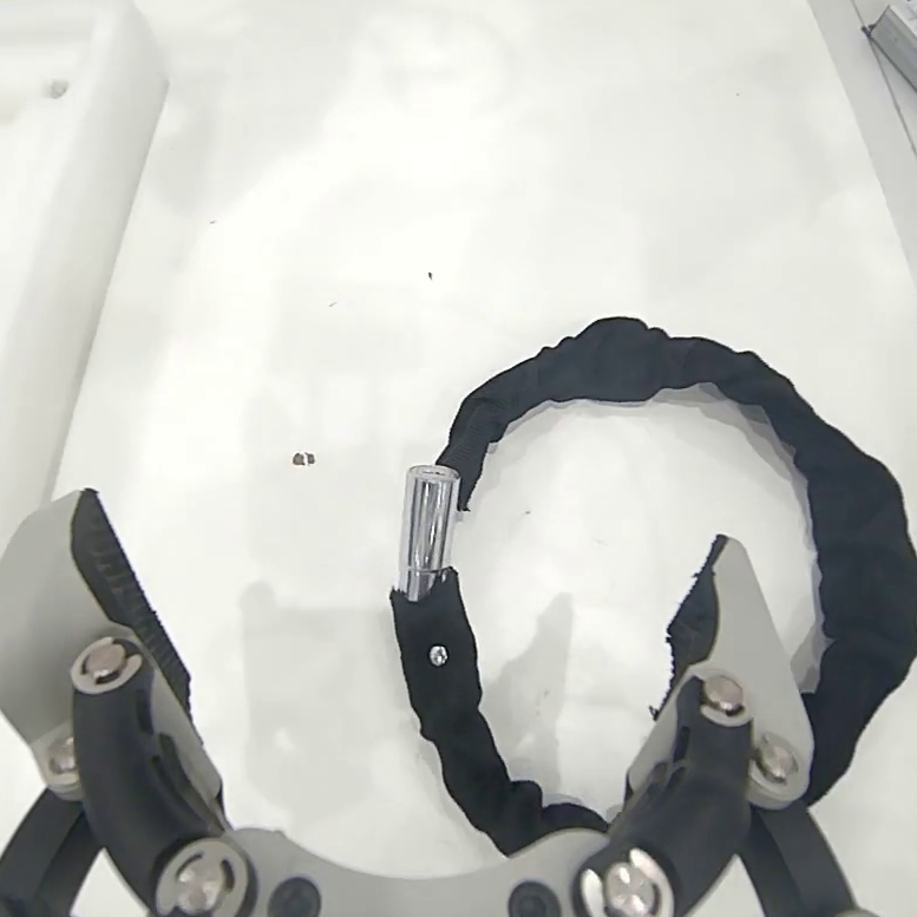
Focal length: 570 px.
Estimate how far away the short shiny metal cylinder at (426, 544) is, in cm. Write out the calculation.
Physical span ≈ 4.7 cm
Edges: (421, 598), (434, 466)
Apparent span = sqrt((434 - 421)^2 + (598 - 466)^2) = 133 px
Depth = focal length * physical span / apparent span = 570 * 4.7 / 133 = 20.1 cm
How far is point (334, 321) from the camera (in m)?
0.258
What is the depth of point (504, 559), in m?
0.229
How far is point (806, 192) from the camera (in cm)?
26.8
